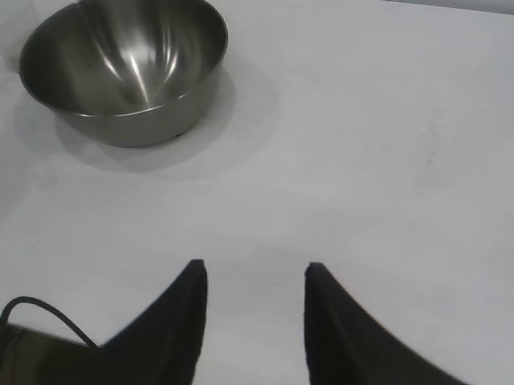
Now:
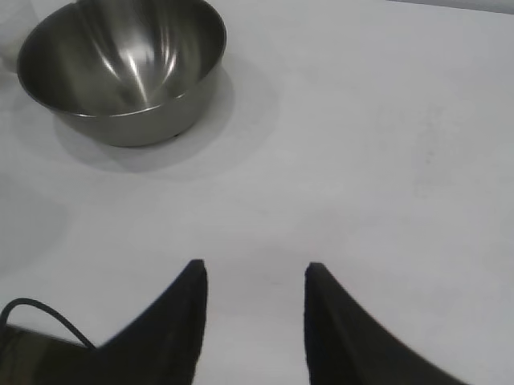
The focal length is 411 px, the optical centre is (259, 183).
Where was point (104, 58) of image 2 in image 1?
[105, 59]
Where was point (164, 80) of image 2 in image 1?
[165, 80]
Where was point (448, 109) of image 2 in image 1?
[448, 111]
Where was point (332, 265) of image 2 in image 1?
[332, 265]
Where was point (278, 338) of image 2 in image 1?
[277, 339]
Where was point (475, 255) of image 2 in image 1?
[475, 257]
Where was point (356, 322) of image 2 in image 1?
on the gripper
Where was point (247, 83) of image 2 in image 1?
[248, 83]
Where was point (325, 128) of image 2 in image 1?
[326, 129]
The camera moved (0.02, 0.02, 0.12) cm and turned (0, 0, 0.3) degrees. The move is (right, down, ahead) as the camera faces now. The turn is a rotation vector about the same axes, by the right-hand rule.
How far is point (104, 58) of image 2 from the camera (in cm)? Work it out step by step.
In image 1: (105, 59)
Lens distortion: small
Without the rotation = (105, 59) rotated by (0, 0, -0.3) degrees = (104, 60)
Shift in y = 60 - 58 = 2 px, too small to triangulate
Depth by eye: about 47.4 cm
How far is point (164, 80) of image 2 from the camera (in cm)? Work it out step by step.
In image 1: (165, 80)
Lens distortion: small
Without the rotation = (165, 80) rotated by (0, 0, -0.3) degrees = (164, 80)
Shift in x = 164 - 164 = 0 px, too small to triangulate
Depth by eye: about 48.7 cm
